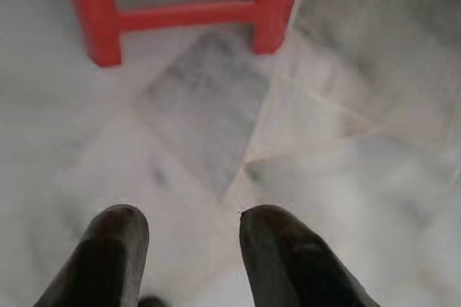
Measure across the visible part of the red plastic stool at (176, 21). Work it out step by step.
True span: about 31.6 cm
Edge pixels: (80, 21), (288, 21)
Span in pixels = 288 - 80 = 208 px
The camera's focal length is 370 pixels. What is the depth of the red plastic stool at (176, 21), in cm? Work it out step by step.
Distance from the camera = focal length * true span / span in pixels = 370 * 31.6 / 208 = 56.2 cm
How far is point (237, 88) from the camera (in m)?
0.657
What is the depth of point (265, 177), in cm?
64.3
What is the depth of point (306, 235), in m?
0.077
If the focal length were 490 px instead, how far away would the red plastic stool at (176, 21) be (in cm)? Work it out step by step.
Distance from the camera = focal length * true span / span in pixels = 490 * 31.6 / 208 = 74.4 cm
